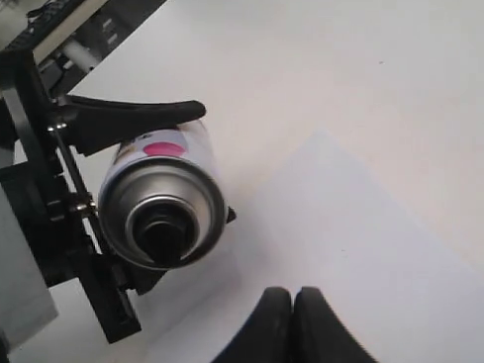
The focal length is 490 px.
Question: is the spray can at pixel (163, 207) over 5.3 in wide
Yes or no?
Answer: no

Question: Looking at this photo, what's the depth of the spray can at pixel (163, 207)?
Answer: 9.5 in

